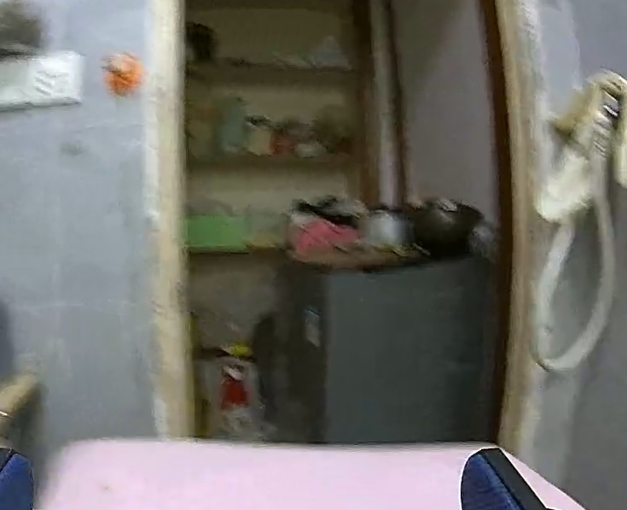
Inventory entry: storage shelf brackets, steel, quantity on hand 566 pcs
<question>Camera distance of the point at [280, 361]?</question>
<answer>1.73 metres</answer>
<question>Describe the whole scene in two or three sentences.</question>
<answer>A pale pink surface fills the bottom of the view, with a doorway beyond it set between bluish-grey walls. Through the doorway there are shelves of assorted items and a large dark grey cabinet-like object with things piled on top. A pale looped strap or cord hangs on the wall to the right, and the image is somewhat blurry.</answer>
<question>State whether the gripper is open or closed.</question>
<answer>The gripper is open, with its two blue-and-black fingers far apart.</answer>
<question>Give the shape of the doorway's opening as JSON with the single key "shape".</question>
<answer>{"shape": "rectangular"}</answer>
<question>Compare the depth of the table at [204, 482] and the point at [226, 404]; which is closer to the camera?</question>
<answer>the table at [204, 482]</answer>
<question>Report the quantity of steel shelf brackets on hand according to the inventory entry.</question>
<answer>The inventory entry lists 566 pcs of steel shelf brackets on hand.</answer>
